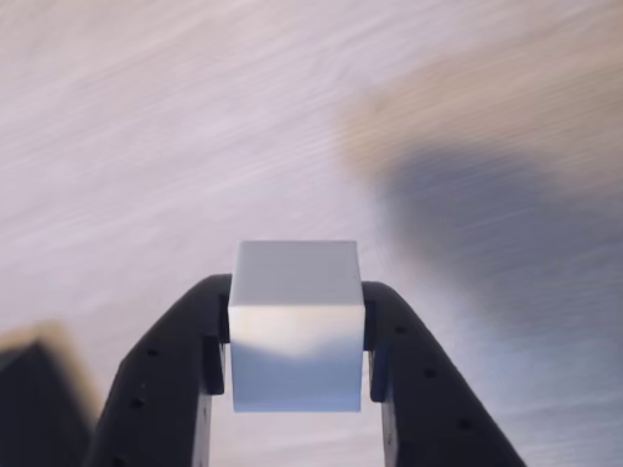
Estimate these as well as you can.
What's the depth of the block at (296, 333) in this frame? Answer in m. No need to be exact. Digits only.
Answer:
0.11
Does the spot at pixel (514, 46) appear closer to the camera than the spot at pixel (138, 418) in this picture? Answer yes or no.
Answer:
no
What depth does the camera see the spot at pixel (479, 347) at? Answer in m. No need to be exact. Digits only.
Answer:
0.18
Given the spot at pixel (150, 370) and the spot at pixel (618, 304), return the one farther from the camera.
Answer:
spot at pixel (618, 304)
please estimate depth for the spot at pixel (598, 273)
Answer in m. No need to be exact. Digits only.
Answer:
0.17
Given 0.3 m, is the spot at pixel (507, 380) nearer the camera than that? Answer yes or no.
Answer:
yes
